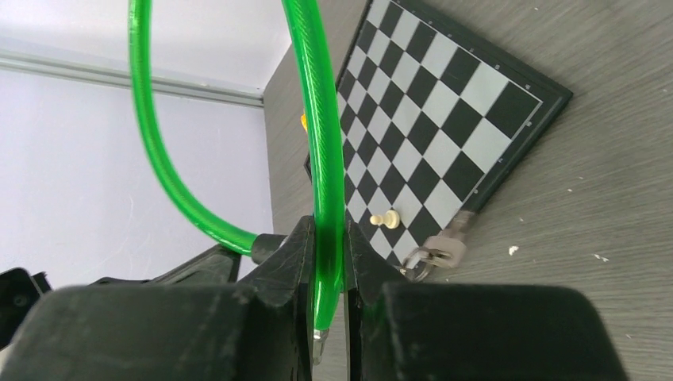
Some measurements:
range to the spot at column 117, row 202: 74.0cm
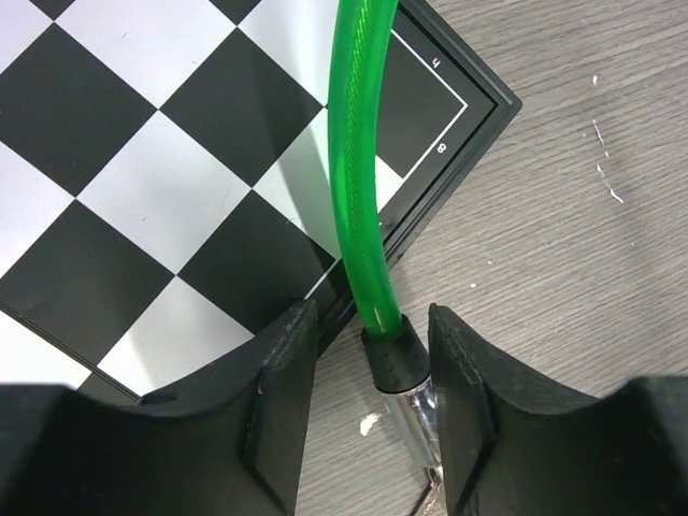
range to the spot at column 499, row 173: 18.4cm
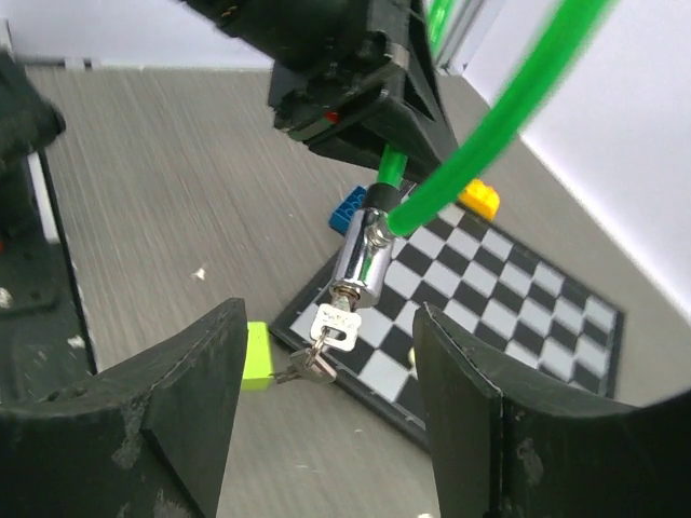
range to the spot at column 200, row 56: 69.2cm
